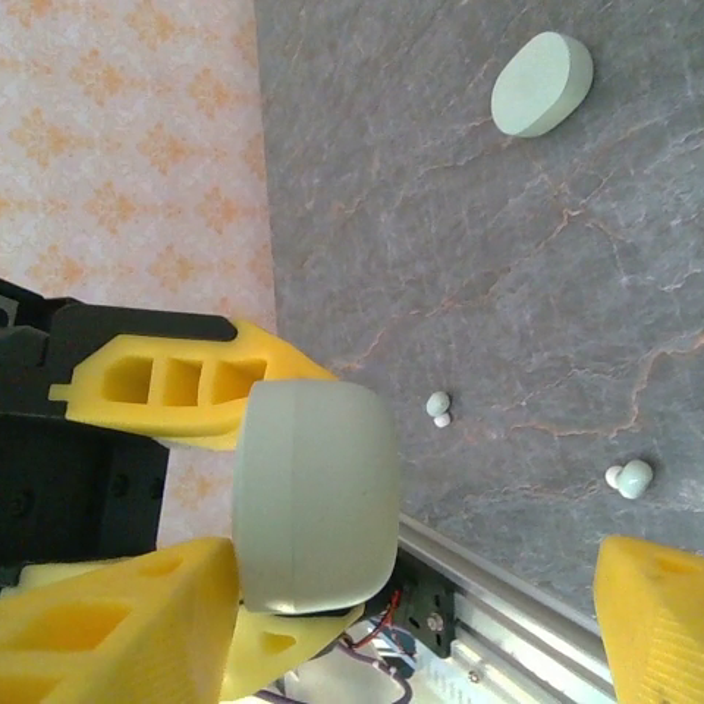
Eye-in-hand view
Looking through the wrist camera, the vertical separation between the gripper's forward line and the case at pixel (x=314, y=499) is 13mm up.
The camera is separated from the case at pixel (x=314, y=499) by 89mm.
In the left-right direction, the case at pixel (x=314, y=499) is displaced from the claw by 16mm left.
